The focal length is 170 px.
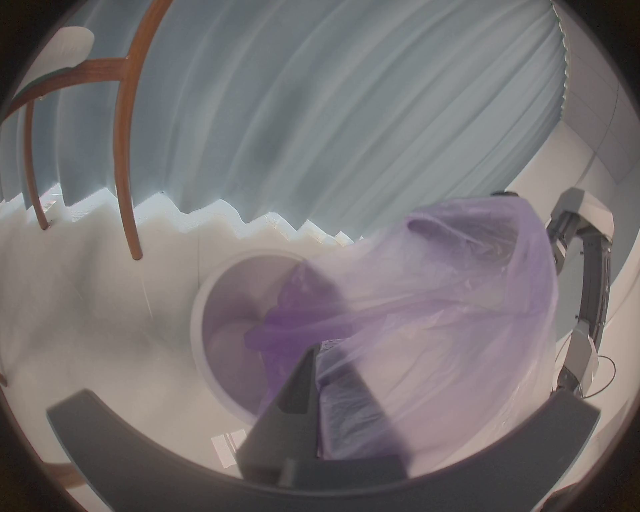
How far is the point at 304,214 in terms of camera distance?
655mm

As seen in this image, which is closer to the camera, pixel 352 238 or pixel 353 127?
pixel 353 127

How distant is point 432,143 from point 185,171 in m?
0.907

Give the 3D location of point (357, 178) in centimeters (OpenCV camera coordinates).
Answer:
(15.2, -31.7, 65.3)

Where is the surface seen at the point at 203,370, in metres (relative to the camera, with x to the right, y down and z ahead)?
(-0.097, 0.095, 0.110)

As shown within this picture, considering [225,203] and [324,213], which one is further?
[324,213]

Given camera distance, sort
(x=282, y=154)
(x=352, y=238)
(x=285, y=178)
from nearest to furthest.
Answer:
(x=282, y=154)
(x=285, y=178)
(x=352, y=238)

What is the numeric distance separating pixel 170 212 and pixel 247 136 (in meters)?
0.321

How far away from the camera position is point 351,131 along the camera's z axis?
466 millimetres

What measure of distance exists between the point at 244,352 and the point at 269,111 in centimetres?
59.5

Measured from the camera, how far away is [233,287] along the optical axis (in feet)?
0.769

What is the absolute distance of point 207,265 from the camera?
409mm

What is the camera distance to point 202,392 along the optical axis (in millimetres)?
232

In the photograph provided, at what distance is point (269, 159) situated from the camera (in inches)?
16.52

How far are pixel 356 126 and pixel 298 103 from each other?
21.2 cm

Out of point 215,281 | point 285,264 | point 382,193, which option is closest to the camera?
point 215,281

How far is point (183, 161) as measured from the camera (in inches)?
12.52

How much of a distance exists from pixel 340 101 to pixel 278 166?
0.903 ft

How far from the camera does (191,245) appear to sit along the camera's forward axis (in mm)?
407

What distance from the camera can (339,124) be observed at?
46.1cm

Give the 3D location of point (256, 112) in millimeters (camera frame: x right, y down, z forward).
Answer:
(-165, -377, 351)

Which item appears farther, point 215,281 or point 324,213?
point 324,213

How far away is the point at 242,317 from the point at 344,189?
23.69 inches
